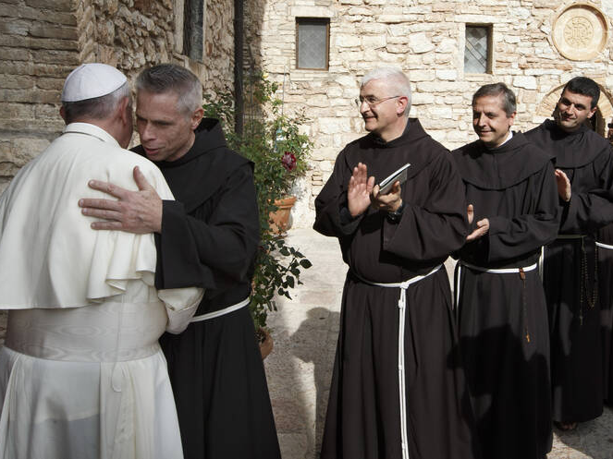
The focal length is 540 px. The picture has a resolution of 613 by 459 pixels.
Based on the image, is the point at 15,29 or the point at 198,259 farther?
the point at 15,29

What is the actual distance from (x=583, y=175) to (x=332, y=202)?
1.88m

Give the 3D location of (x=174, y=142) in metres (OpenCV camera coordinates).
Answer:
(-0.50, -0.33, 2.01)

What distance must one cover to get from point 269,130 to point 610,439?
7873 millimetres

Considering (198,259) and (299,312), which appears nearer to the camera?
(198,259)

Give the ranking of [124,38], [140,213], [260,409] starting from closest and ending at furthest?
1. [140,213]
2. [260,409]
3. [124,38]

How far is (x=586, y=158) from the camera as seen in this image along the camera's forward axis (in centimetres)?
346

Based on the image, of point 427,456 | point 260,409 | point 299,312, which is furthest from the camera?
point 299,312

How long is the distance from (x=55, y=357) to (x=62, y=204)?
0.49 meters

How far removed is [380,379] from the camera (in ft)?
8.59

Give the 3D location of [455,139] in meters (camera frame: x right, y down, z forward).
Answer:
(2.88, -1.73, 10.42)

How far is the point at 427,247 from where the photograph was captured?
8.28ft

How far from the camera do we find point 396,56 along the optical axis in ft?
33.3

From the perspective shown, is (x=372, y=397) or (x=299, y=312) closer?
(x=372, y=397)

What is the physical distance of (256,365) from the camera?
7.19 feet

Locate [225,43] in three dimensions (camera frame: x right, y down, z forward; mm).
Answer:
(-1251, -2856, 8215)

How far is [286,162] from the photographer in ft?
16.2

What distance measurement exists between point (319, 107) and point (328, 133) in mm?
522

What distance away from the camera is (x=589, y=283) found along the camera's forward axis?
11.6ft

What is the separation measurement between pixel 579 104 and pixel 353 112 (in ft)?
23.2

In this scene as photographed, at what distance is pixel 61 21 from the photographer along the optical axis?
3094mm

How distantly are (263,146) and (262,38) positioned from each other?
5.37 metres

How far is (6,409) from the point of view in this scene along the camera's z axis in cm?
170
